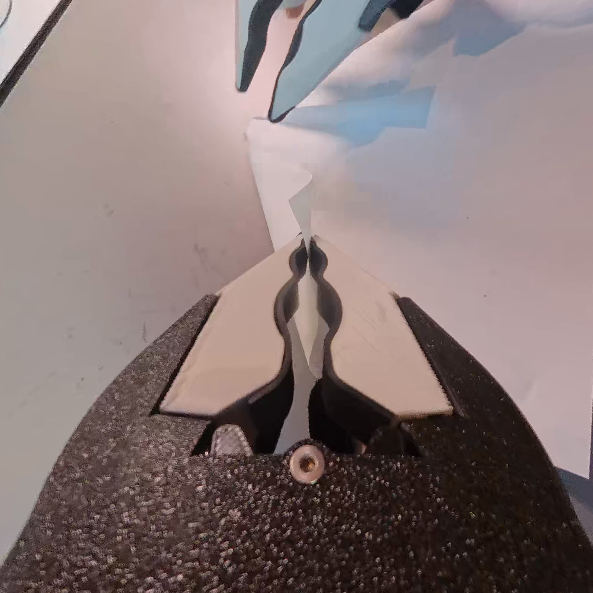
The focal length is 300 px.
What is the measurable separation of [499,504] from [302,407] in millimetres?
123

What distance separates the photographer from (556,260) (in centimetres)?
15.0

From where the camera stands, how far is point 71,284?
0.702 ft

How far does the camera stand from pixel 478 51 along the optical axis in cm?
18.0

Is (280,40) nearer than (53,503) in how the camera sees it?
No

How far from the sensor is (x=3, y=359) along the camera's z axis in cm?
21.4

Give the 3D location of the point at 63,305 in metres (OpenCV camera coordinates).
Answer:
(-0.153, 0.004, 0.212)

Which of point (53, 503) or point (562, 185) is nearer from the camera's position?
point (53, 503)

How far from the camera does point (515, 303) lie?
5.95 inches

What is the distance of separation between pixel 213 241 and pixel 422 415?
0.166m

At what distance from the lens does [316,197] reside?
0.613 feet

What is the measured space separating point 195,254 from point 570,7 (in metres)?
0.291

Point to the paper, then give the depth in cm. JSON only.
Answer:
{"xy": [460, 222], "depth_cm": 16.4}

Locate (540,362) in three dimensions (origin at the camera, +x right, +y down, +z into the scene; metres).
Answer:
(0.119, 0.031, 0.144)

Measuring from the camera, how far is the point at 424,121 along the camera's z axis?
0.590 ft

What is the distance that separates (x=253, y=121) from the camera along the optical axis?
0.208 metres

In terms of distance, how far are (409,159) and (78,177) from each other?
0.240 meters

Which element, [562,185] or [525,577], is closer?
[525,577]
